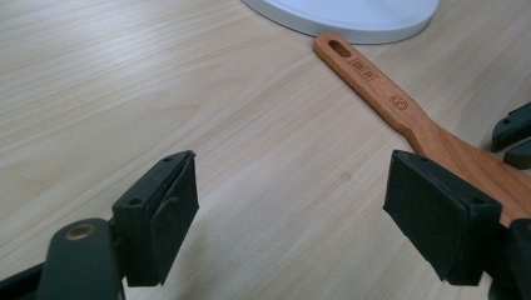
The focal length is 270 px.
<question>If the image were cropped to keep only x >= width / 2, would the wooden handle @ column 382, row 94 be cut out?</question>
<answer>no</answer>
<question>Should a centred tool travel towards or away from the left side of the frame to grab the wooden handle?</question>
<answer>away from</answer>
